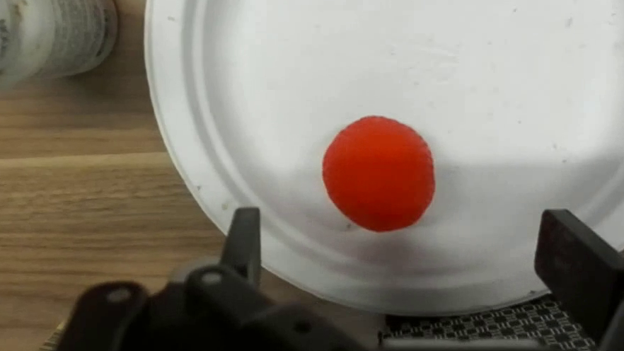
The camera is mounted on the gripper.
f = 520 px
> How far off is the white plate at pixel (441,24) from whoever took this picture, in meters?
Around 0.206 meters
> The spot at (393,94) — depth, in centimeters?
Around 21.6 centimeters
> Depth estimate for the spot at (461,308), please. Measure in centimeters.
Around 22.8 centimeters
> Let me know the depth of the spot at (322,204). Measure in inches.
Around 9.1 inches
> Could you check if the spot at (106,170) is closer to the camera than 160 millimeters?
No
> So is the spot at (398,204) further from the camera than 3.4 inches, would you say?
Yes
